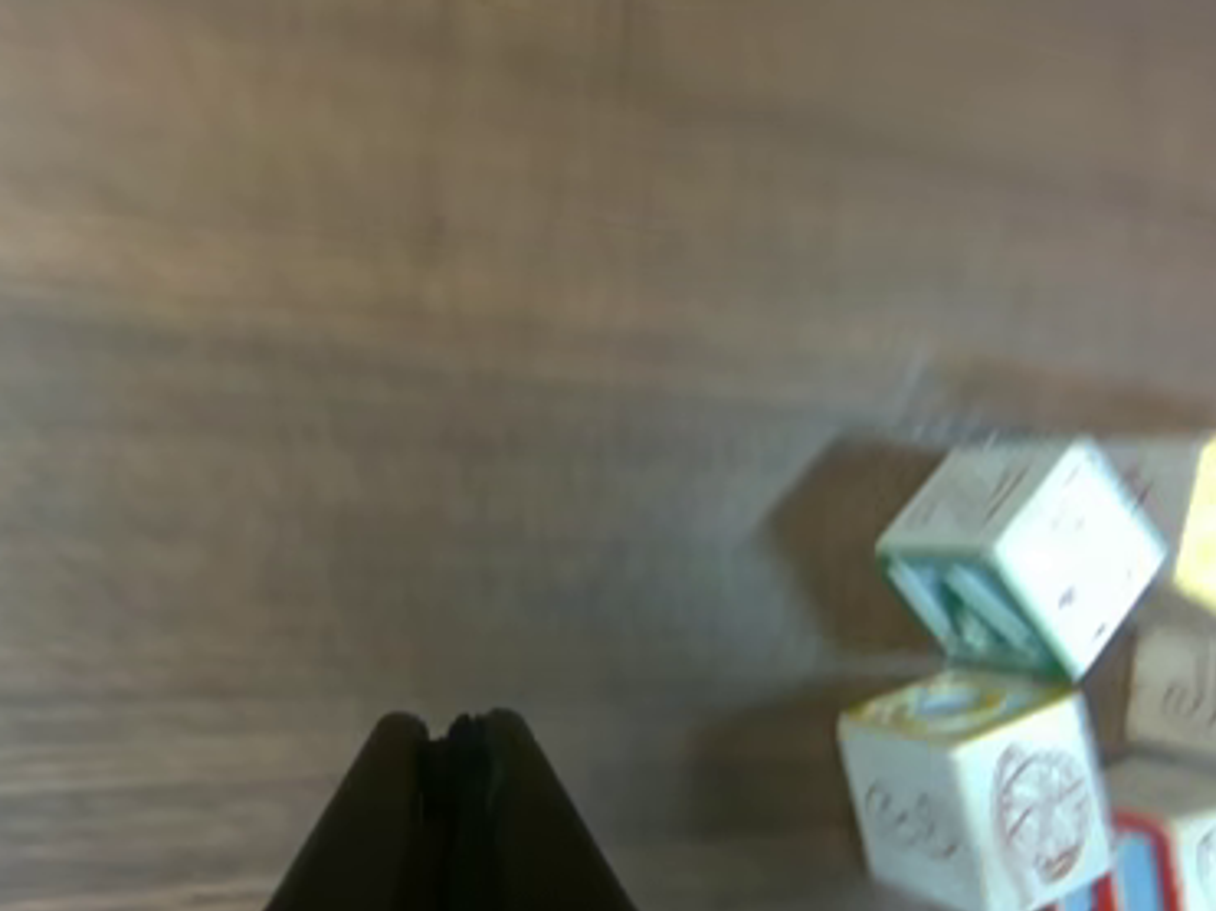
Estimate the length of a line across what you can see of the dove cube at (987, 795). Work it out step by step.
True span ≈ 4.0 cm
Edge pixels: (858, 826), (1094, 770)
Span in the image = sqrt((1094 - 858)^2 + (826 - 770)^2) = 243 px
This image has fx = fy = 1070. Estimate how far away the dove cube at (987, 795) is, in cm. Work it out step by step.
Distance = focal length * true span / span in the image = 1070 * 4.0 / 243 = 17.6 cm
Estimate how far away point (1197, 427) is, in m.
0.240
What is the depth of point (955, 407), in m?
0.216
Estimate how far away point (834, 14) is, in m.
0.217
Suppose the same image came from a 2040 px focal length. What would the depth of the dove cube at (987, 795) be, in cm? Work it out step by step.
Distance = focal length * true span / span in the image = 2040 * 4.0 / 243 = 33.6 cm
